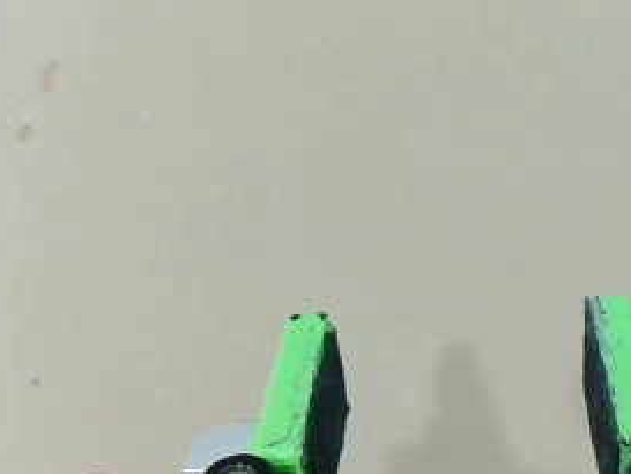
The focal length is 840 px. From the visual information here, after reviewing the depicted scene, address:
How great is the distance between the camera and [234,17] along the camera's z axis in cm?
28.0

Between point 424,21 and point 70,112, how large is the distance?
0.424 ft

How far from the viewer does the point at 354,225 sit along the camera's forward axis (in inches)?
10.04

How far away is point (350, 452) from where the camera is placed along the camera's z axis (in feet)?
0.800

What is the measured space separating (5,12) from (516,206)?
0.692 ft

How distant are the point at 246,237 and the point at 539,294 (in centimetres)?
9.2

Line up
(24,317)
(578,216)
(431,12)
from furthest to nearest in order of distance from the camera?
(24,317) → (431,12) → (578,216)

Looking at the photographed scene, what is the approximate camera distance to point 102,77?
291mm

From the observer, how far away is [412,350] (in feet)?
0.800

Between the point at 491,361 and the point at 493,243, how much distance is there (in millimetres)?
35

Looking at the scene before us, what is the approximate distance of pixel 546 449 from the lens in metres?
0.228

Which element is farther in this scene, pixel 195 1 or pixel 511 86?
pixel 195 1

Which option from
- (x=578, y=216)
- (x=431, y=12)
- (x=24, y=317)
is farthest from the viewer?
(x=24, y=317)

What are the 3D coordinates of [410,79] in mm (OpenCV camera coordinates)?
(29, -49, 258)

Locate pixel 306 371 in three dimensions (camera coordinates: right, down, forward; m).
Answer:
(-0.002, 0.021, 0.131)

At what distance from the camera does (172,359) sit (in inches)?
10.39

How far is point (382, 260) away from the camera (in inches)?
9.88

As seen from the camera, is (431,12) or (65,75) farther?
(65,75)

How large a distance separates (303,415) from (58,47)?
22.2 centimetres

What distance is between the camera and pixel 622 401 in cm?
11.6

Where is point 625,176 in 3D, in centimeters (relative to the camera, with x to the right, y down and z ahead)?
(9.1, -1.7, 23.5)

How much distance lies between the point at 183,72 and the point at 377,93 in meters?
0.069

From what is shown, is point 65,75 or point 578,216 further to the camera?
point 65,75
